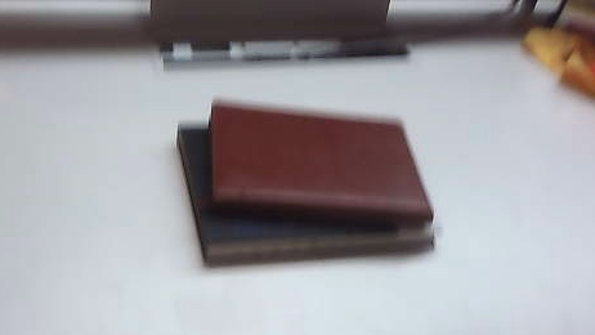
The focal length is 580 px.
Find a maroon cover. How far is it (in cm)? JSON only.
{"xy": [280, 161], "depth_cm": 58.7}
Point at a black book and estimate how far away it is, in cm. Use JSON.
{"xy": [231, 236], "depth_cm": 54.1}
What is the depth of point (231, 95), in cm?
73.3
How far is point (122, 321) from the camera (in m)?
0.49
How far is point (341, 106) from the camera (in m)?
0.75
